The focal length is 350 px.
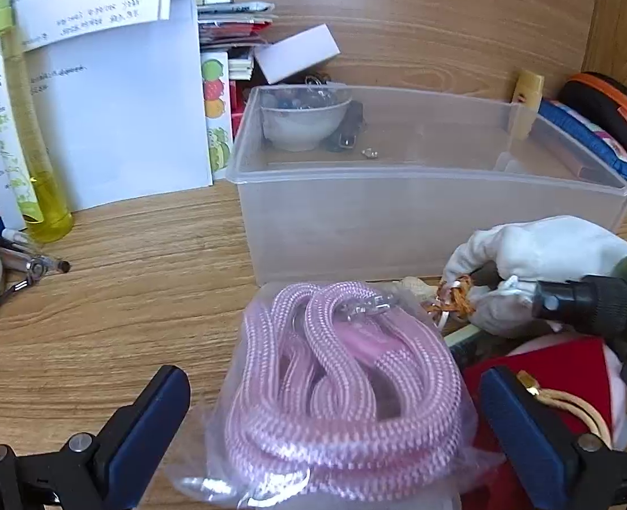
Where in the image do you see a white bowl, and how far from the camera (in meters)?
(305, 123), 0.287 meters

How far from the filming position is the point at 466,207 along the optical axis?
164 millimetres

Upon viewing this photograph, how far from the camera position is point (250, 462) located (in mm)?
78

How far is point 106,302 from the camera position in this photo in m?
0.181

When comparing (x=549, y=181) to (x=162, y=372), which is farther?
(x=549, y=181)

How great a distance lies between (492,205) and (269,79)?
0.218m

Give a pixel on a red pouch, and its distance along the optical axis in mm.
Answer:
[562,373], 86 mm

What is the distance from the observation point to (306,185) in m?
0.148

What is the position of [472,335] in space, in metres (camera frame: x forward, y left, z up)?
(0.133, -0.067, -0.034)

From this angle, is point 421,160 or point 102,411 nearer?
point 102,411

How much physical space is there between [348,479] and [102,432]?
6.4 centimetres

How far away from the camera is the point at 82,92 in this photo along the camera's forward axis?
7.94 inches

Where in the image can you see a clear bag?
(341, 390)

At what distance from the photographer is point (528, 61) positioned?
1.225 feet

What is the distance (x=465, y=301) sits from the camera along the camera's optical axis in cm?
13.1

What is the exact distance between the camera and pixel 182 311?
0.179 metres

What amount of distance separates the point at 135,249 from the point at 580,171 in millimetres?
337

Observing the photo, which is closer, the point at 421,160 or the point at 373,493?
the point at 373,493

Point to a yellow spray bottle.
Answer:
(18, 128)

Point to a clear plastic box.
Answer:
(392, 225)

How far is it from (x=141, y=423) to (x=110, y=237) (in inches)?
7.77

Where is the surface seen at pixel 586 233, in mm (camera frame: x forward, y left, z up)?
(113, -114, 10)
